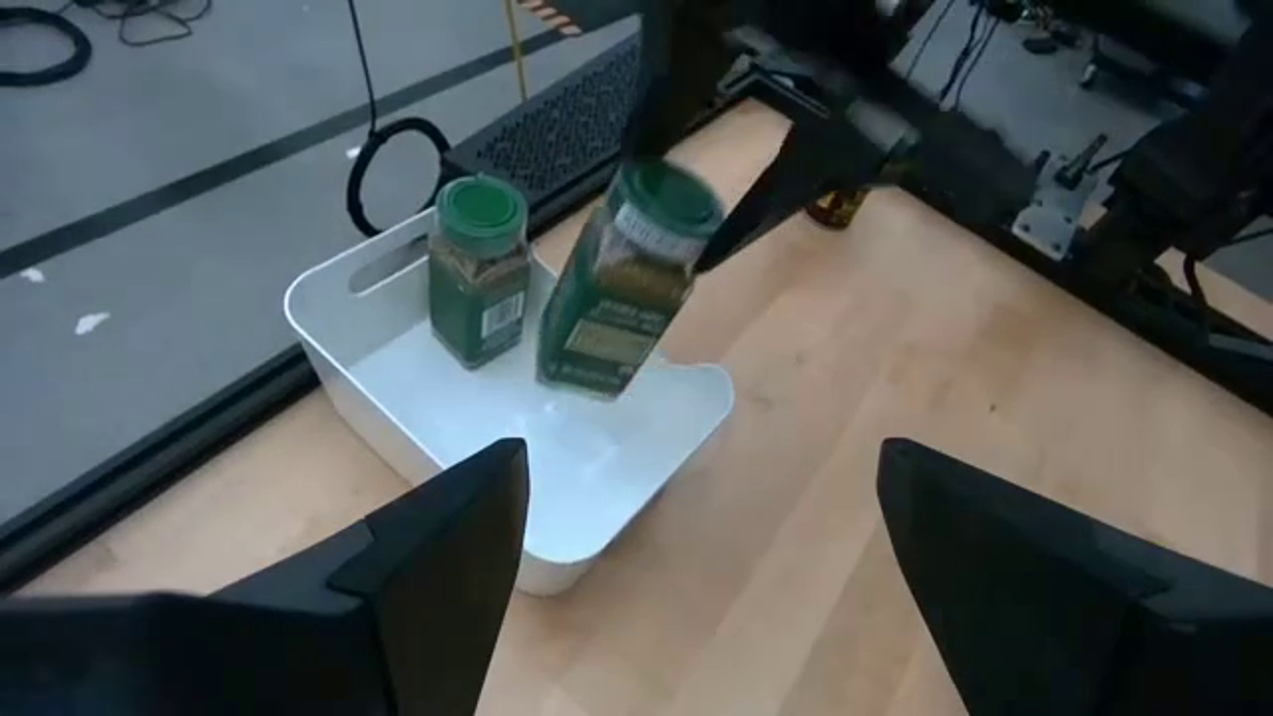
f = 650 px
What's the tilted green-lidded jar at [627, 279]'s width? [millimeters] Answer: Approx. 50 millimeters.
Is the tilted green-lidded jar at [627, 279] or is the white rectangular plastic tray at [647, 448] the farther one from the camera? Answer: The white rectangular plastic tray.
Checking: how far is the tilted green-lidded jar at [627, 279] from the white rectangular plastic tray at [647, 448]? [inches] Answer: Approx. 6.4 inches.
